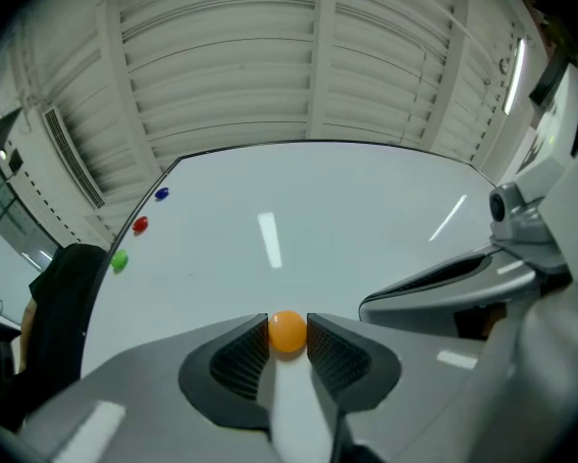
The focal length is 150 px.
In this image, the depth of pixel (179,270) is roughly 13 cm.
In this image, the depth of pixel (168,140) is roughly 116 cm.
In this image, the depth of pixel (165,333) is roughly 10 cm.
In this image, the depth of pixel (249,165) is roughly 26 cm.
In this image, the depth of pixel (363,165) is roughly 26 cm.
In this image, the depth of pixel (253,96) is roughly 107 cm.
The image puts pixel (231,268) at a depth of 14 cm.
